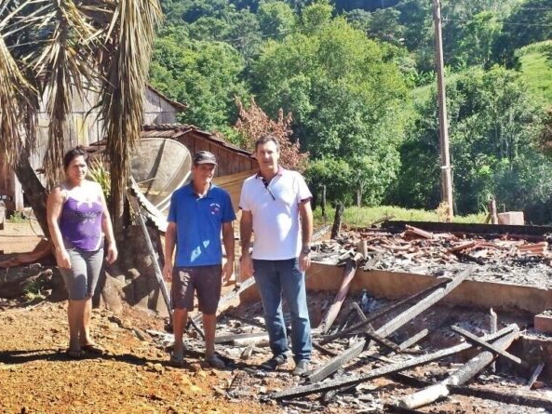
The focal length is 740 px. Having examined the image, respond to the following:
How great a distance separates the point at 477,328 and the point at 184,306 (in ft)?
11.9

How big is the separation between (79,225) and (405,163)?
98.4ft

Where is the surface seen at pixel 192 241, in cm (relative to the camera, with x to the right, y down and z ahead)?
(-66, 27, 587)

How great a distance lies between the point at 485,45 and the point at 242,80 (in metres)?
20.7

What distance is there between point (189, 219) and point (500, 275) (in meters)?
4.47

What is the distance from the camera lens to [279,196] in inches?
229

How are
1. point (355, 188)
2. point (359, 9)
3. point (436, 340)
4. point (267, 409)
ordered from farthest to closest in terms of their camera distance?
point (359, 9)
point (355, 188)
point (436, 340)
point (267, 409)

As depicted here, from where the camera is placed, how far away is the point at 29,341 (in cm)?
678

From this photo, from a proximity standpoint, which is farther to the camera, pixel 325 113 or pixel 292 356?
pixel 325 113

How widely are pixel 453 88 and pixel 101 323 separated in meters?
30.5

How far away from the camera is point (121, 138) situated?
8.57m

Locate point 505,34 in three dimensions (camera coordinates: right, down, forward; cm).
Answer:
(1626, -1218, 5209)

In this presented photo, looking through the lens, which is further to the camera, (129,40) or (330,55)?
(330,55)

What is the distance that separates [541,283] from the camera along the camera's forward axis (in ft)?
27.1

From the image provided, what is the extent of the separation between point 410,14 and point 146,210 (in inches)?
2614

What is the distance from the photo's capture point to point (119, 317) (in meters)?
7.93

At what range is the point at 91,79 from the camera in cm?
891

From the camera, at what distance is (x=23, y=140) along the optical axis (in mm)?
8897

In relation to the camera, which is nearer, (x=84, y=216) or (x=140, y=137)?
(x=84, y=216)

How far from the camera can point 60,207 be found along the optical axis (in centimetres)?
587

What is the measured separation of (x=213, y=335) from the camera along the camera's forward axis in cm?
611

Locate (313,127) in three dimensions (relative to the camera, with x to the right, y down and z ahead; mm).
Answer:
(1622, -3442, 32367)

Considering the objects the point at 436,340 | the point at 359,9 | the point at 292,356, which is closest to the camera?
the point at 292,356
